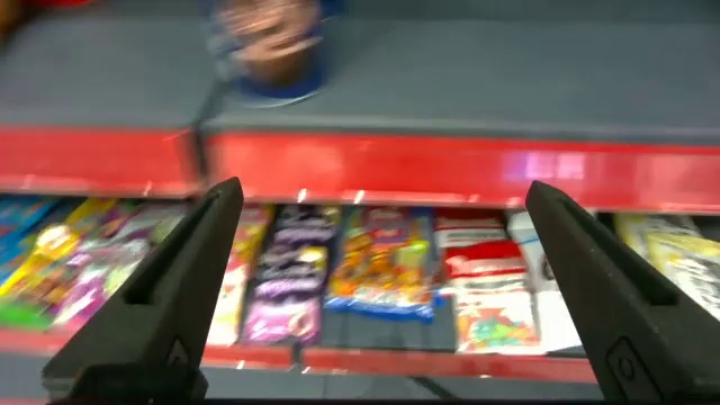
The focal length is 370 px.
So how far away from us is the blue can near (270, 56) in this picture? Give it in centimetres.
20.7 cm

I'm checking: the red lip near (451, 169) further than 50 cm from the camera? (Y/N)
N

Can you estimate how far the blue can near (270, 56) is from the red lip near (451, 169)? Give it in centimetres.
12.2 cm

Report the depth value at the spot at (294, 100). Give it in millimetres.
229 mm

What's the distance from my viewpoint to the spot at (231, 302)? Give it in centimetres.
56.1 cm

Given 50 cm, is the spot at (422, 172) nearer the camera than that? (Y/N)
Y

